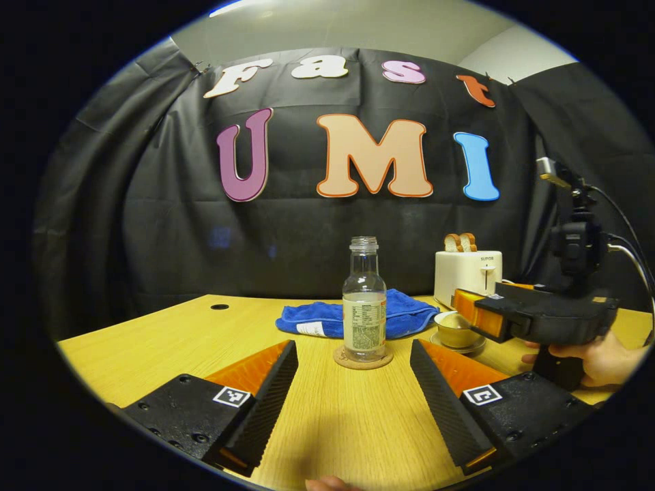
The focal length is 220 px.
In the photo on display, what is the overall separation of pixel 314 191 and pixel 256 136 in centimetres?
25.1

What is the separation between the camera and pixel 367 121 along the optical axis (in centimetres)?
56.4

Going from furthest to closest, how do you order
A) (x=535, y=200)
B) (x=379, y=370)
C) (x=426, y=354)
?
1. (x=535, y=200)
2. (x=379, y=370)
3. (x=426, y=354)

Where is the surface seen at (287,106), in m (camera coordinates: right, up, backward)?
(-0.149, 0.521, -0.580)

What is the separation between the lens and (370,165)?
570 mm

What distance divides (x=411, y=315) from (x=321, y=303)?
215mm

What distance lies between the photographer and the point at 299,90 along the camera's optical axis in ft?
1.894

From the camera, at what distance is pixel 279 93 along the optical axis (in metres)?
0.583

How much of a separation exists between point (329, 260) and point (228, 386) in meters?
0.556

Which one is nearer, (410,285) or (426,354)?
(426,354)

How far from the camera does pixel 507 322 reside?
0.143 metres

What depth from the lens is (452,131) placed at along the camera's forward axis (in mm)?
551

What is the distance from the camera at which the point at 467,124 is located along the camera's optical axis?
1.784 ft

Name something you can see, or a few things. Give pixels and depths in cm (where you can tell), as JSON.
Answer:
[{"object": "water bottle", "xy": [364, 300]}, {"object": "coaster", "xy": [363, 357], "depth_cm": 27.4}, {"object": "table", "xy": [142, 341]}]

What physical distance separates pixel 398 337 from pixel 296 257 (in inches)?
15.42

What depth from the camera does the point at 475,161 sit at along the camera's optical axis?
55.1 centimetres

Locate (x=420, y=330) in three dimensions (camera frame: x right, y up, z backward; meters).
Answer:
(0.174, -0.185, -0.359)

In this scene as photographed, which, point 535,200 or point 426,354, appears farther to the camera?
point 535,200
